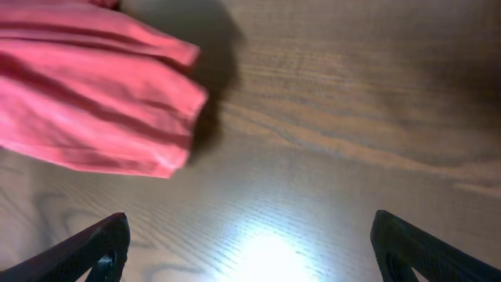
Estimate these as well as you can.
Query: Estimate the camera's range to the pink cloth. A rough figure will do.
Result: approximately 264 mm
